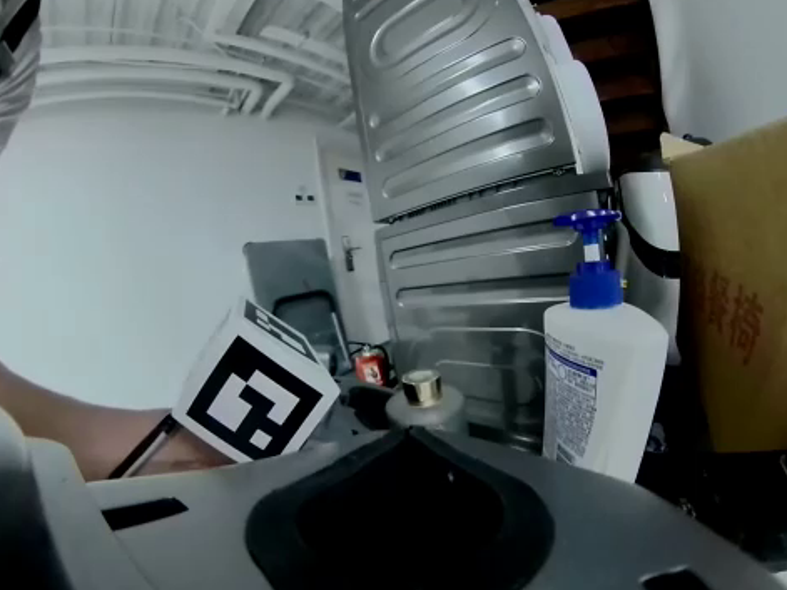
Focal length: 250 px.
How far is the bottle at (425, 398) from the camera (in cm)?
19.8
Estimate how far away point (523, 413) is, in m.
0.476
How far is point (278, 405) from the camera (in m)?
0.108
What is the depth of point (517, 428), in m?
0.492
